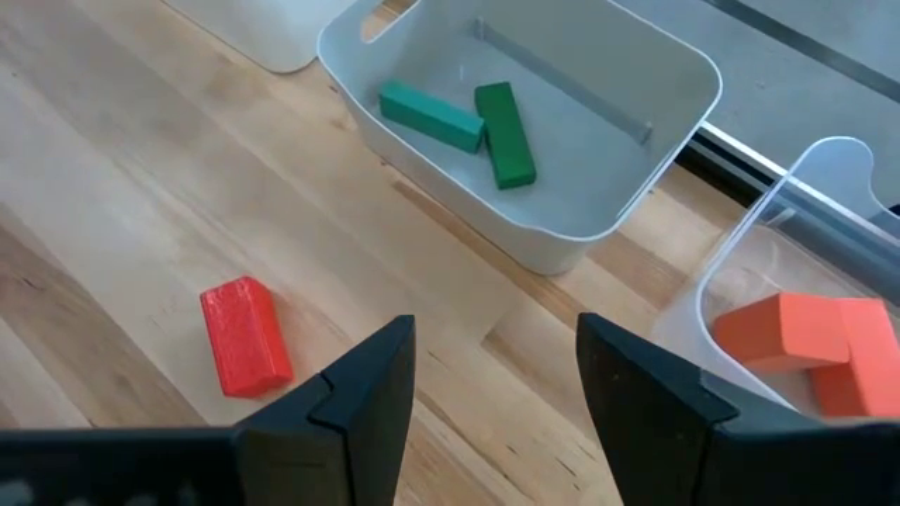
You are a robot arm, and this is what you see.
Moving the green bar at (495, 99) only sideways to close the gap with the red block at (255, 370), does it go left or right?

left

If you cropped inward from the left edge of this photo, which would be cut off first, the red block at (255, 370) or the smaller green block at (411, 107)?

the red block

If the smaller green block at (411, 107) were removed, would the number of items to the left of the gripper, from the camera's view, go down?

yes

